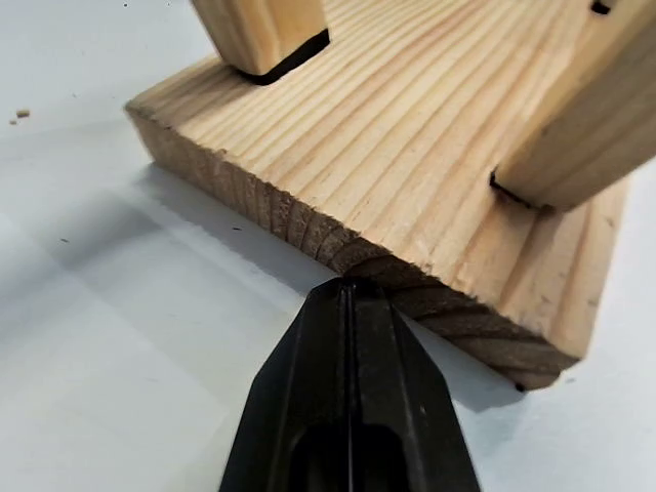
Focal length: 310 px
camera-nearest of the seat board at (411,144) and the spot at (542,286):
spot at (542,286)
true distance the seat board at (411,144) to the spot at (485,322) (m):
0.059
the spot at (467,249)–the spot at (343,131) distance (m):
0.054
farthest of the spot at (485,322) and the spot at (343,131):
spot at (343,131)
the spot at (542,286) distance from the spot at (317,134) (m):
0.077
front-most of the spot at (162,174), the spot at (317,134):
spot at (317,134)
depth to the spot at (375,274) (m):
0.088
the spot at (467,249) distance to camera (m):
0.080
